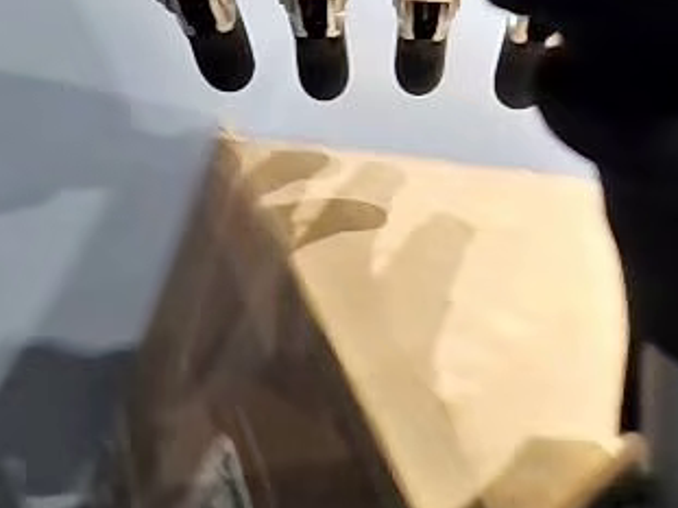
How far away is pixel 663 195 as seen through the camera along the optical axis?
2.33 inches

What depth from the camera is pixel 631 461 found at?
3.60 inches

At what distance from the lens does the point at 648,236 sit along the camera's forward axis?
0.211 feet

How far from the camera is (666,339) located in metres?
0.070
